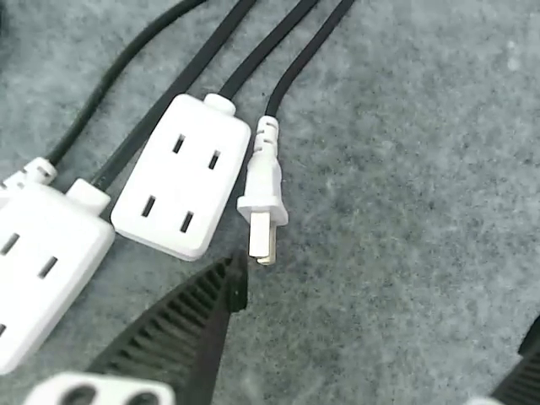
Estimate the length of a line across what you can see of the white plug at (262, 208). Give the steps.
Actual size ≈ 4.5 cm
Edge pixels: (255, 139), (268, 264)
Apparent size = sqrt((268 - 255)^2 + (264 - 139)^2) = 126 px
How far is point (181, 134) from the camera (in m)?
0.121
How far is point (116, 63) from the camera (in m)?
0.134
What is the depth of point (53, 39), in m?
0.133
